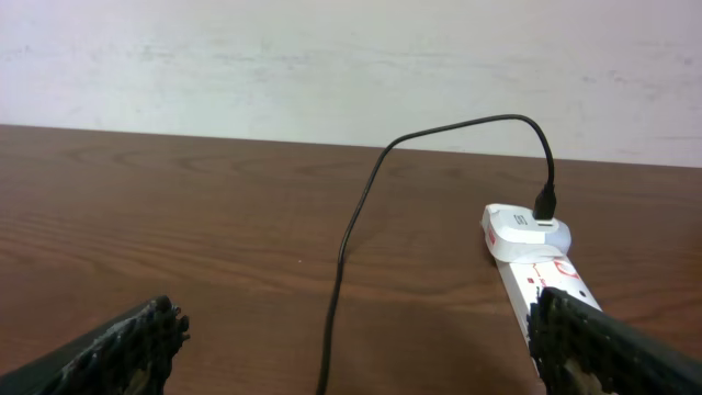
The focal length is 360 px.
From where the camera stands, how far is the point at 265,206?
452 millimetres

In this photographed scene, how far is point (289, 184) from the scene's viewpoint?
500 mm

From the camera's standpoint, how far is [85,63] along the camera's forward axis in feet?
1.99

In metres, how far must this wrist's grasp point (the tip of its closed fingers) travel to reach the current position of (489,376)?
0.21

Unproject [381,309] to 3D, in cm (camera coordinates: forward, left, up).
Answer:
(31.0, -2.9, -10.0)

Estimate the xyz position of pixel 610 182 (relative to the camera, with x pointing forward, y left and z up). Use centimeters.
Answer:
(50.4, -37.6, 1.8)

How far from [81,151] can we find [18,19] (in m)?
0.23

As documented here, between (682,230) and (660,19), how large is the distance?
0.969 ft

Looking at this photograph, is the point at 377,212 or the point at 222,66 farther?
the point at 222,66

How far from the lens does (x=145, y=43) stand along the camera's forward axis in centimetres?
57.6

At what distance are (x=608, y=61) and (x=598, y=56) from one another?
1.8 cm

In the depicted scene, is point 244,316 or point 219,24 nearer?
point 244,316

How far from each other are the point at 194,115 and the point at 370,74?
31.8cm

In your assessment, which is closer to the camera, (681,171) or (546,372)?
(546,372)

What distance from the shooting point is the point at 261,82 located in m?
0.58

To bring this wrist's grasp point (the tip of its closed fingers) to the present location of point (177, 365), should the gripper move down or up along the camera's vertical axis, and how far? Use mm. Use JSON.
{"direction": "down", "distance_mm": 93}

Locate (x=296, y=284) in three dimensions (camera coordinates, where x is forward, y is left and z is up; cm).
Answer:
(33.5, 4.8, -8.4)

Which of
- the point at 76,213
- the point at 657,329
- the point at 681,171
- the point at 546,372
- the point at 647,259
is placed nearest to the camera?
the point at 546,372

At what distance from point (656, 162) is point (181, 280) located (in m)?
0.72

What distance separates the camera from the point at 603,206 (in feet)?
1.47

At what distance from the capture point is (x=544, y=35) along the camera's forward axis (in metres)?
0.51

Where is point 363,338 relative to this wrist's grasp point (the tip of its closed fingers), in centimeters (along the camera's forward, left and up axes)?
(19.0, -1.3, -8.0)

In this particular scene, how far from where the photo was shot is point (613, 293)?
324 millimetres

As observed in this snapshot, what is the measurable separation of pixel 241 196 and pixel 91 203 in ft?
0.63

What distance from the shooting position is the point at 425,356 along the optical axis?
0.27m

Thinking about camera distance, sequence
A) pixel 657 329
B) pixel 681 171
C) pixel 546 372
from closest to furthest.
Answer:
pixel 546 372, pixel 657 329, pixel 681 171

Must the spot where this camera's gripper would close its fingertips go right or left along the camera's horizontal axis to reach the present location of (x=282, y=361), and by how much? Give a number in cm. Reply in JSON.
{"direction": "left", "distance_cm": 4.9}
